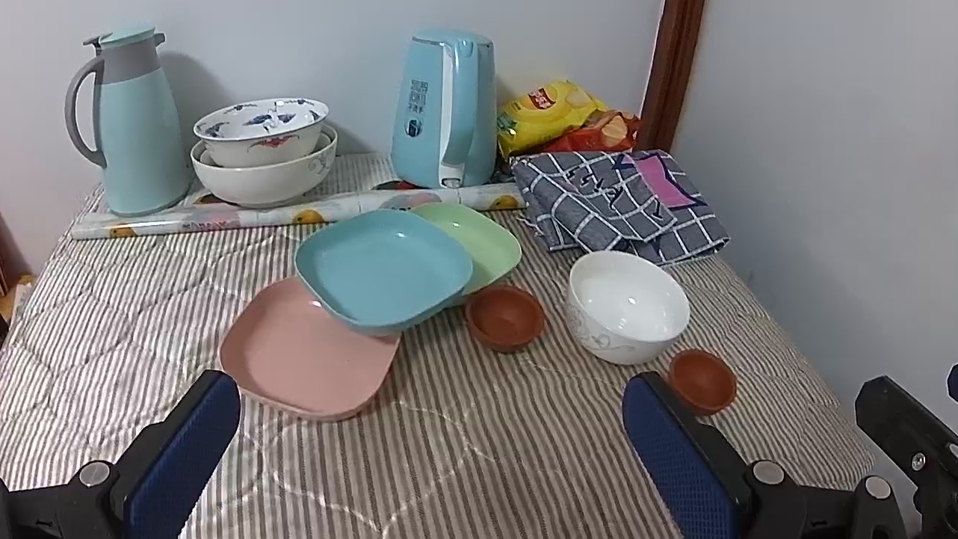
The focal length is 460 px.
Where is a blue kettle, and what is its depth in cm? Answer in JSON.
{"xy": [444, 109], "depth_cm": 54.4}
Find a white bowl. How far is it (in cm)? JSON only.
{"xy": [628, 306], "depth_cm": 42.6}
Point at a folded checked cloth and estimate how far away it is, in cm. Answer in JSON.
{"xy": [619, 199], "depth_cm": 55.9}
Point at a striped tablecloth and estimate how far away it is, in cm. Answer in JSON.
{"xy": [440, 508], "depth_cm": 28.0}
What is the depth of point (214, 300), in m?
0.424
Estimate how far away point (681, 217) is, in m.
0.552
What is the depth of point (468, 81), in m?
0.487
